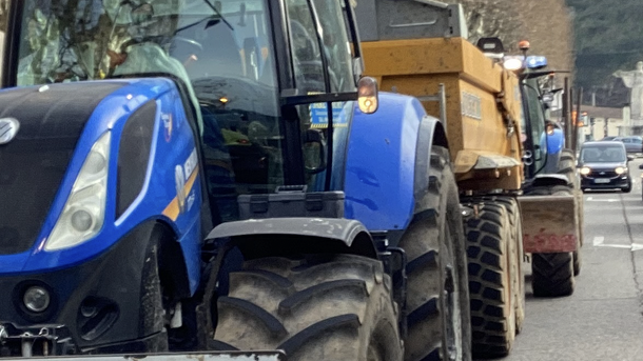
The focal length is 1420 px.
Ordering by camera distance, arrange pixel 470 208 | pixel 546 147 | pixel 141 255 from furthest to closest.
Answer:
pixel 546 147 > pixel 470 208 > pixel 141 255

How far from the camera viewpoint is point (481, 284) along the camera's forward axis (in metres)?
10.3

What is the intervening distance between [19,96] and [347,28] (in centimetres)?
197

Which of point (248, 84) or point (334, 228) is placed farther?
point (248, 84)

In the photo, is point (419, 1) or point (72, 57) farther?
point (419, 1)

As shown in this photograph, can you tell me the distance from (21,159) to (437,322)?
2335 millimetres

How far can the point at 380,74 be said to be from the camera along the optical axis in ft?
34.2

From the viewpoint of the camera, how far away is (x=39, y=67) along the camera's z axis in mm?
5625

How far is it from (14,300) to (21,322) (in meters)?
0.08

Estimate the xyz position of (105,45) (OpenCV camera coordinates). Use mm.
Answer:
(-836, -525, 5495)

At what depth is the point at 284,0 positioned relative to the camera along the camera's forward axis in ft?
18.4

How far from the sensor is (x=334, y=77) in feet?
20.1

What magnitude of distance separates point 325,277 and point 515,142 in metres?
9.97

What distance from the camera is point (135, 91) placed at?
4878mm

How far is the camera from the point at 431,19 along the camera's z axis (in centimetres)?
1201

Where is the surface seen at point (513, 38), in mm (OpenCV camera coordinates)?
(6322, -4682, 47680)

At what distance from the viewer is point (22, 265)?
442cm

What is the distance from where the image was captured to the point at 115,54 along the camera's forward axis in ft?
17.9

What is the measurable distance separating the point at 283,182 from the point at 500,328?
513 centimetres

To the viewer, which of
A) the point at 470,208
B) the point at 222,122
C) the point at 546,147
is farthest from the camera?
the point at 546,147

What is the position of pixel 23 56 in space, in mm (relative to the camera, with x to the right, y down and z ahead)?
(-1201, -504, 5692)

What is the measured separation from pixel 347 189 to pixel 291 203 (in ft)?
3.10

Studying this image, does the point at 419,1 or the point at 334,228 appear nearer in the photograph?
the point at 334,228
